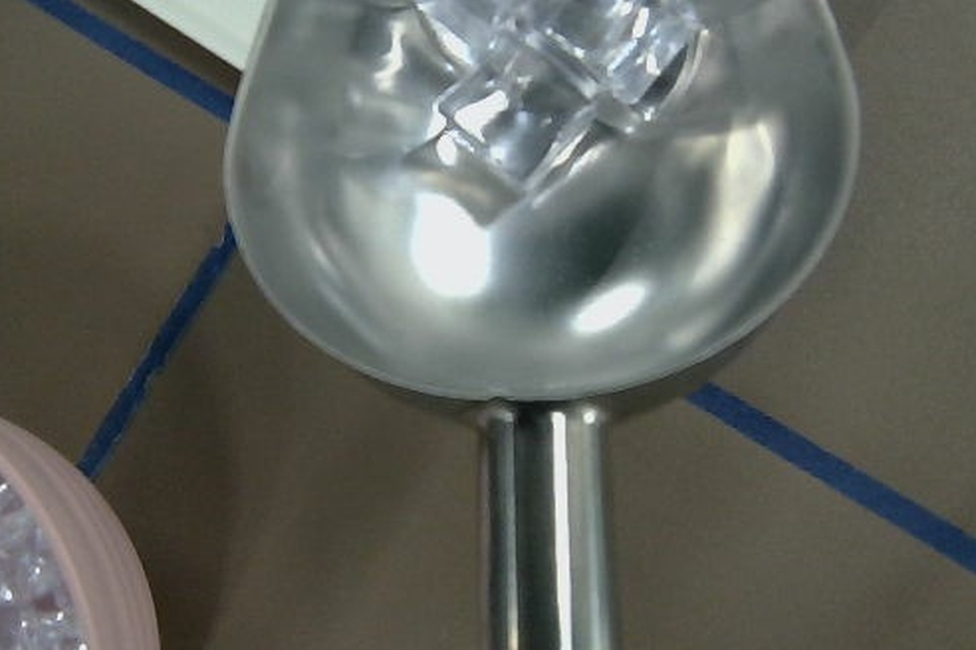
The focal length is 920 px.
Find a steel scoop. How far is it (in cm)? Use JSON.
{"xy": [566, 304], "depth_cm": 14.1}
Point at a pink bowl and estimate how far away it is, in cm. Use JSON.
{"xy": [104, 577], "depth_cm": 26.0}
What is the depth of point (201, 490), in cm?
34.2
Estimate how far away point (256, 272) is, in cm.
14.2
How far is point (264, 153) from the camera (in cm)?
14.7
